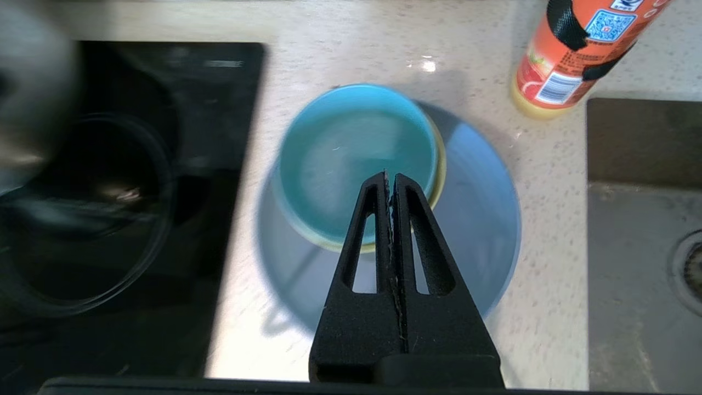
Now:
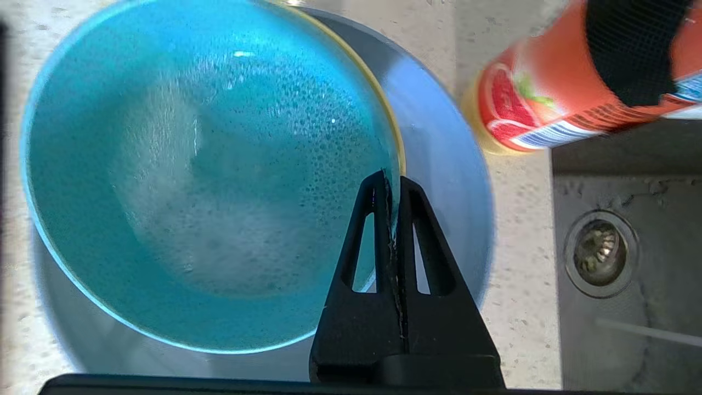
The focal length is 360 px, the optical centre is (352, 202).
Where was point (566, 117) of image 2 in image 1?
[553, 69]
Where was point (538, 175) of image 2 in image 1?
[572, 135]
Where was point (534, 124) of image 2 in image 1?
[541, 79]
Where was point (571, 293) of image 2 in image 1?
[678, 311]
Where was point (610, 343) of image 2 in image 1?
out of view
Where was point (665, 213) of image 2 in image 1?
out of view
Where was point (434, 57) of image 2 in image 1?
[494, 57]
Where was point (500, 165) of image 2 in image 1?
[540, 126]
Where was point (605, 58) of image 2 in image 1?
[556, 26]
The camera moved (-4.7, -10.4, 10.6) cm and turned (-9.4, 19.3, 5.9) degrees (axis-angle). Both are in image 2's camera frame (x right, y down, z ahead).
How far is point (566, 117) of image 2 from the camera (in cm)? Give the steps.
Match in image 1: (553, 69)
Lens distortion: small
Without the rotation = (553, 69) rotated by (9.4, -19.3, -5.9) degrees = (407, 3)
Disparity in x = 407 - 566 = -159 px
Pixels from centre = 407 - 352 = 55 px
Depth = (focal length * move right - pixels from centre * move ahead) / disparity = (360 * (-4.7) - 55 * 10.6) / (-159) = (-1692 - 583) / (-159) = -2275 / (-159) = 14.3 cm
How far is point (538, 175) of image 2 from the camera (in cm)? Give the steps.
Match in image 1: (572, 135)
Lens distortion: small
Without the rotation = (572, 135) rotated by (9.4, -19.3, -5.9) degrees = (426, 69)
Disparity in x = 426 - 538 = -112 px
Pixels from centre = 426 - 352 = 74 px
Depth = (focal length * move right - pixels from centre * move ahead) / disparity = (360 * (-4.7) - 74 * 10.6) / (-112) = (-1692 - 784.4) / (-112) = -2476.4 / (-112) = 22.1 cm
